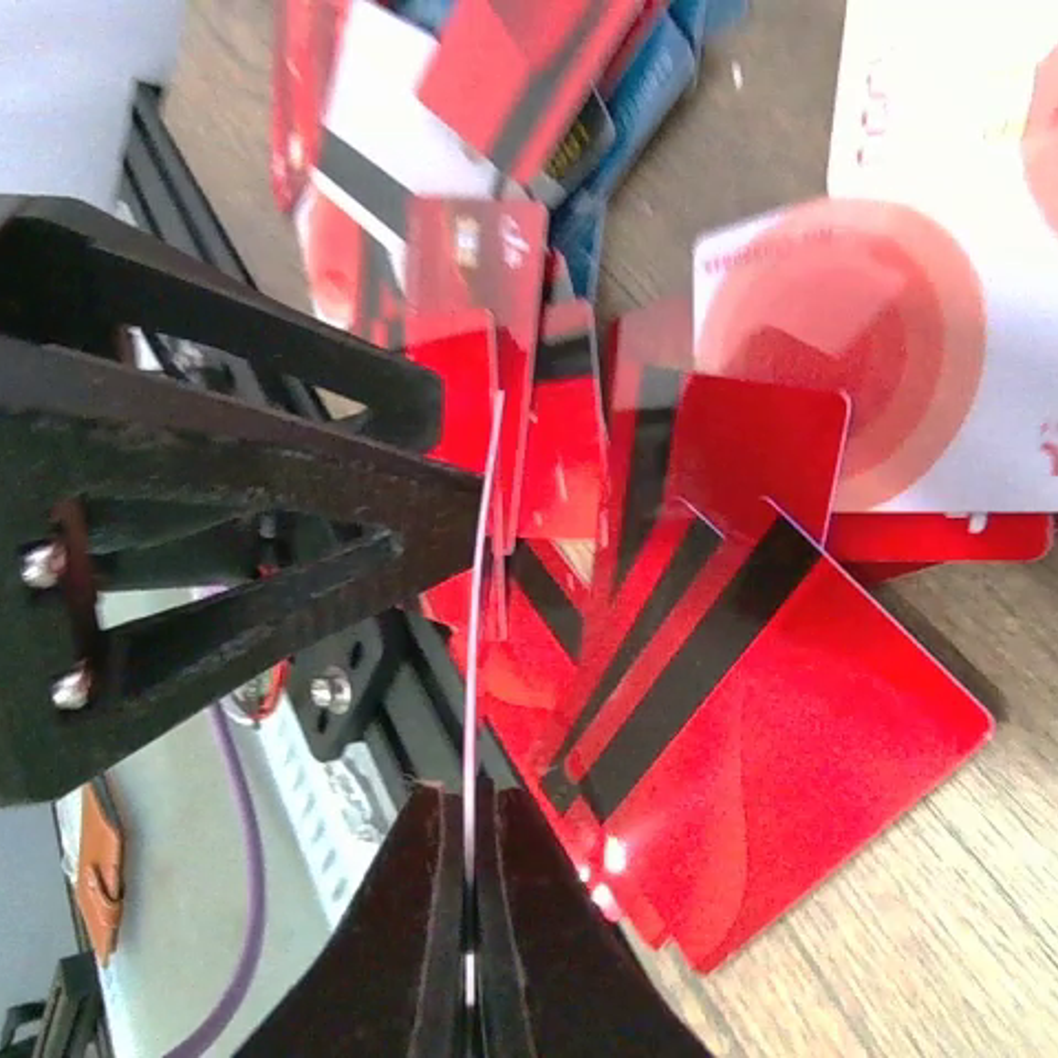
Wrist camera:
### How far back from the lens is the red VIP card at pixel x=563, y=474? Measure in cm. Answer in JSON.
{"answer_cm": 20.1}

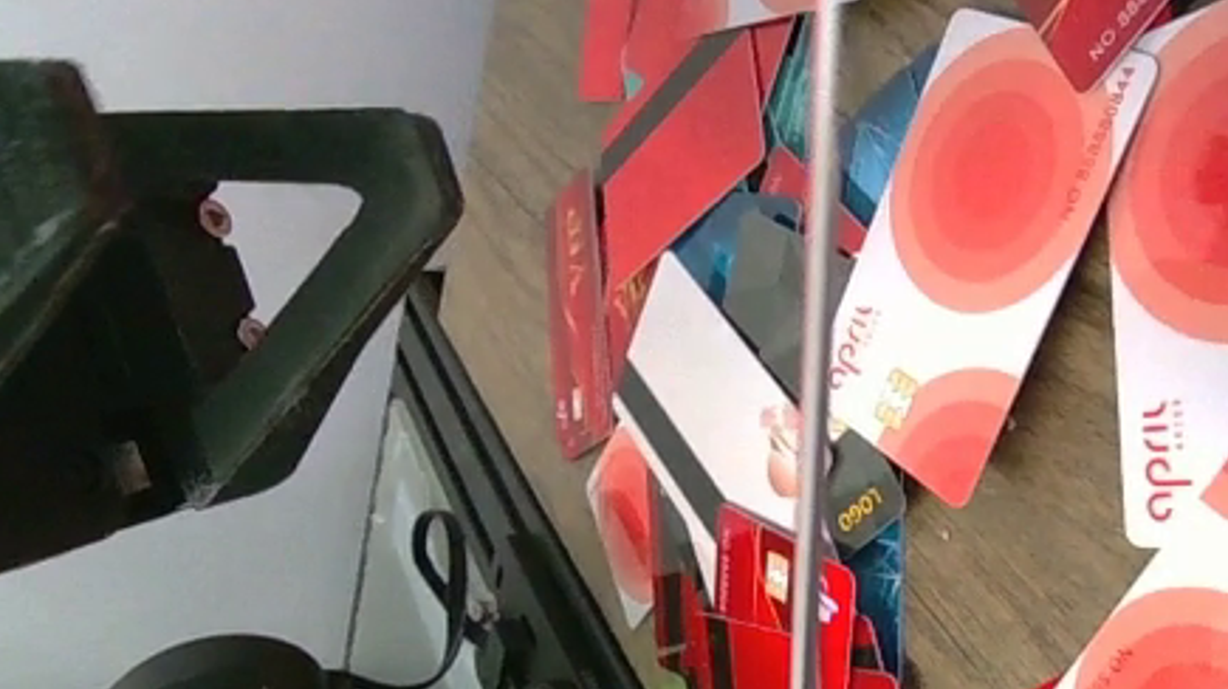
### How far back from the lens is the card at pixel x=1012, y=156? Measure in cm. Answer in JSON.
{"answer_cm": 20.4}

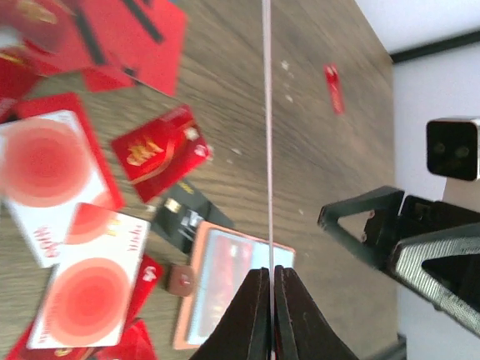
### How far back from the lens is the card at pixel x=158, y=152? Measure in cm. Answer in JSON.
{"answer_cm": 26.4}

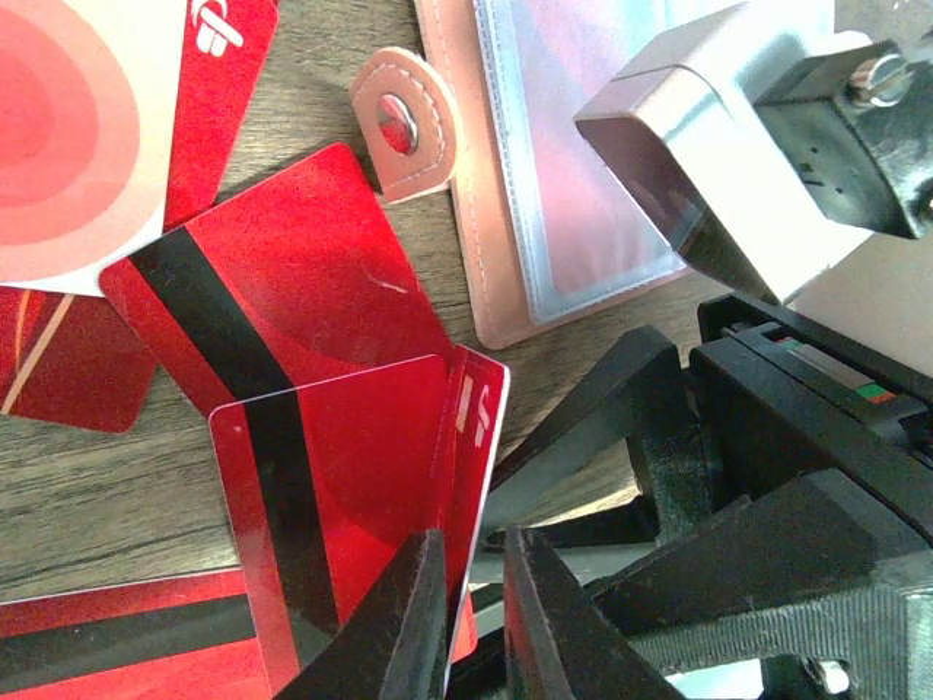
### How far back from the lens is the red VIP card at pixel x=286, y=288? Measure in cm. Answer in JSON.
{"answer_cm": 11.6}

